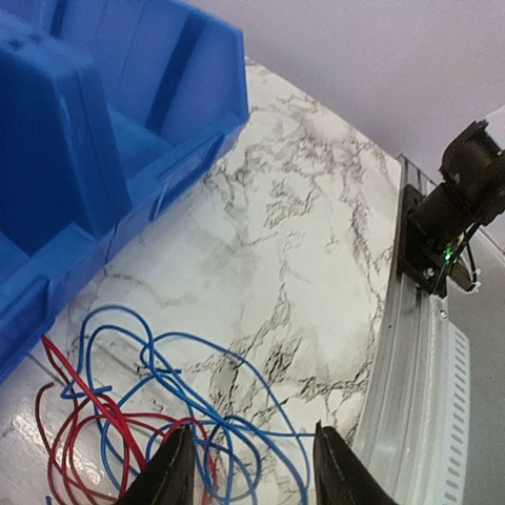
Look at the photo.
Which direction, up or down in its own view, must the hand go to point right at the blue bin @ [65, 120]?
up
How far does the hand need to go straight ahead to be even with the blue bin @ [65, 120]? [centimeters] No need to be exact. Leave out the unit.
5
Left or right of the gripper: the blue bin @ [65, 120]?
left
